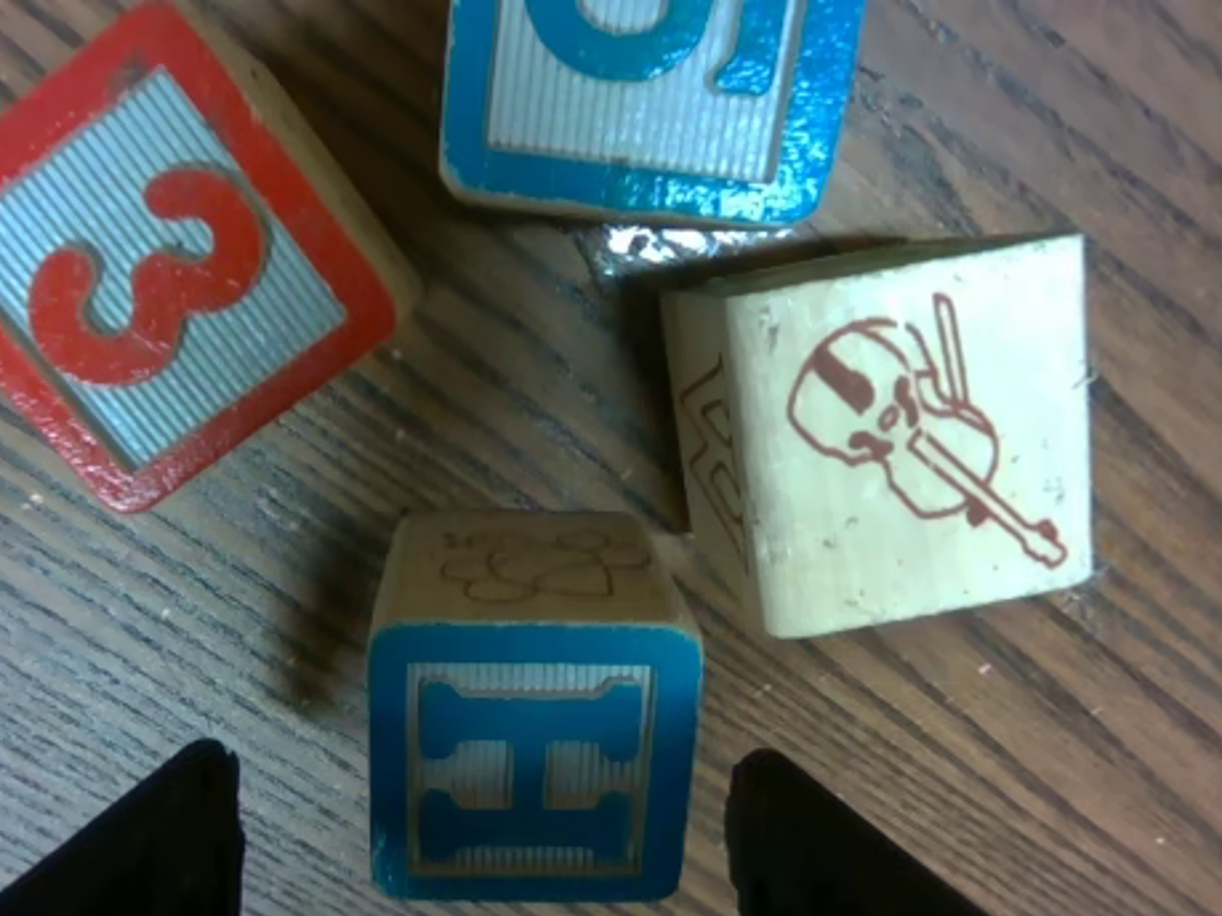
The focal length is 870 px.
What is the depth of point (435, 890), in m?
0.084
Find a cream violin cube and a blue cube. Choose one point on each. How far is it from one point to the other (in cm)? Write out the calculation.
Cream violin cube: at (901, 424), depth ≈ 7.2 cm
Blue cube: at (648, 97), depth ≈ 6.4 cm
Offset in the image plane ≈ 3.3 cm
Depth offset = 7.2 - 6.4 = 0.8 cm
Total distance = sqrt(offset in the image plane^2 + depth offset^2) = sqrt(3.3^2 + 0.8^2) = 3.4 cm
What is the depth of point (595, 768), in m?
0.081
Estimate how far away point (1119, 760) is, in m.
0.118
